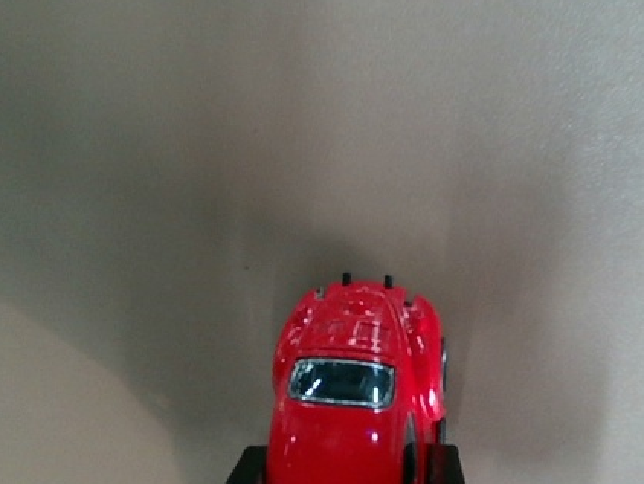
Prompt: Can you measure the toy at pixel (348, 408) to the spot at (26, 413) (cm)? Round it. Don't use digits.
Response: Thirteen centimetres

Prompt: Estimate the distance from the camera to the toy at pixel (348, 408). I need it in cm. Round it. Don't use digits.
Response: Thirteen centimetres

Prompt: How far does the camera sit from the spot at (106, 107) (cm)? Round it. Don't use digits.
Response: Eighteen centimetres

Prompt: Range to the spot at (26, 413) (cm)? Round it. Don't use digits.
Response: Twenty-one centimetres

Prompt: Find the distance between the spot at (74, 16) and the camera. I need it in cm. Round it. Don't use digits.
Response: Eighteen centimetres

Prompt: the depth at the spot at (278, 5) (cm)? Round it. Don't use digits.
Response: Sixteen centimetres

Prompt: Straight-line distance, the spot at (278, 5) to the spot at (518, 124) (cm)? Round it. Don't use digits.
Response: Seven centimetres

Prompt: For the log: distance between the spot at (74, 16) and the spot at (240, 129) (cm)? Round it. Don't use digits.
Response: Six centimetres

